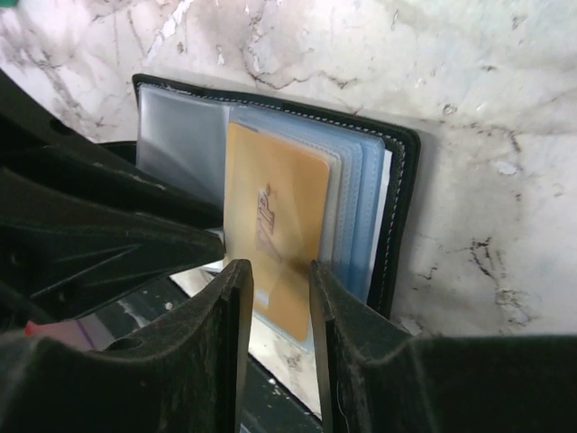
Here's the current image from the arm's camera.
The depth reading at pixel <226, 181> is 18 cm.
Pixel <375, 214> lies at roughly 13 cm from the camera.
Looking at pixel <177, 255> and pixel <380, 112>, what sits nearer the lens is pixel <380, 112>.
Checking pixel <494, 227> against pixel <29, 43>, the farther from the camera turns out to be pixel <29, 43>.
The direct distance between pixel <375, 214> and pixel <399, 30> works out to 6 cm.
